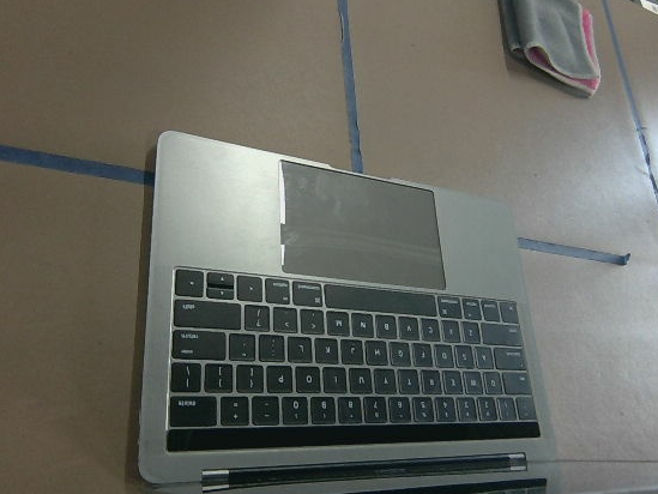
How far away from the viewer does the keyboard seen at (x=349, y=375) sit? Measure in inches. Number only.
14.3

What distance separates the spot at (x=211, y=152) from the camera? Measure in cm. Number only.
37.6

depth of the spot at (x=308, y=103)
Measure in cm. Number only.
44.2

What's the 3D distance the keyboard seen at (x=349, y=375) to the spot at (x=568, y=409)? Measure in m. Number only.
0.210

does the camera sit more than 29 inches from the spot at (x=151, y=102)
No

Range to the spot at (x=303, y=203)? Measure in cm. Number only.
39.7

